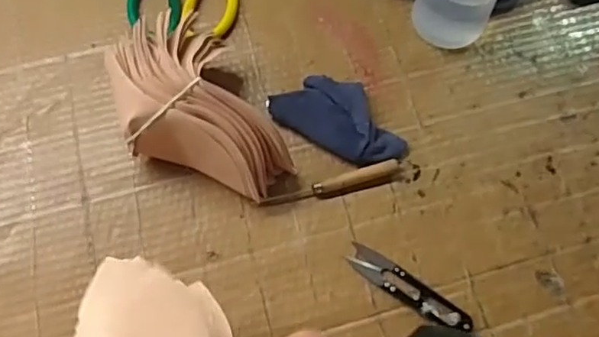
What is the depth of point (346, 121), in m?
0.50
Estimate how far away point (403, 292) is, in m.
0.45
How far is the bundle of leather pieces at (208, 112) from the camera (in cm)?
47.7
